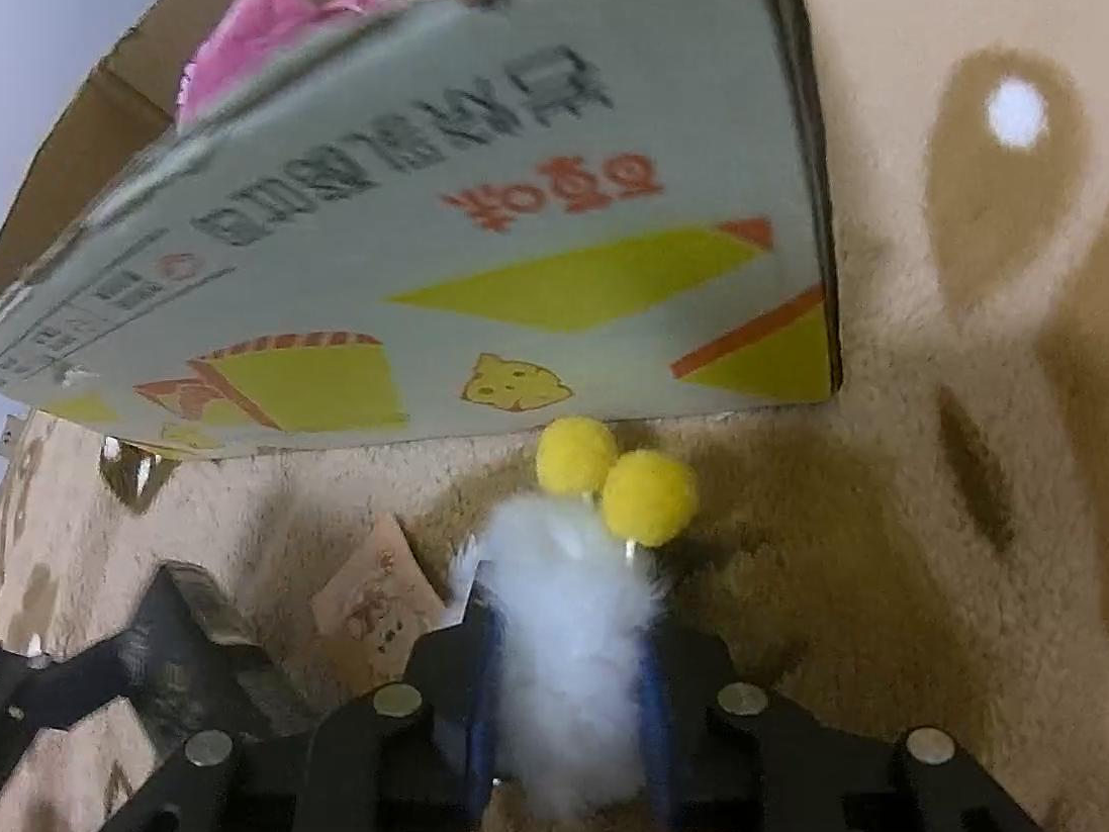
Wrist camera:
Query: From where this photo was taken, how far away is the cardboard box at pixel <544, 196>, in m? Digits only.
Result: 0.069
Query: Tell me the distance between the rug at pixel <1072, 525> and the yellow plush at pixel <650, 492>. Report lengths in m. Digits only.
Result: 0.085
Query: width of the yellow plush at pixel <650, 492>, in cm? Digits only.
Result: 1.8
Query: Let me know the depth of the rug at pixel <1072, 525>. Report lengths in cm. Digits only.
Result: 8.9
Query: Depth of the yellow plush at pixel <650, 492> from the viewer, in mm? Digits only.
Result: 110
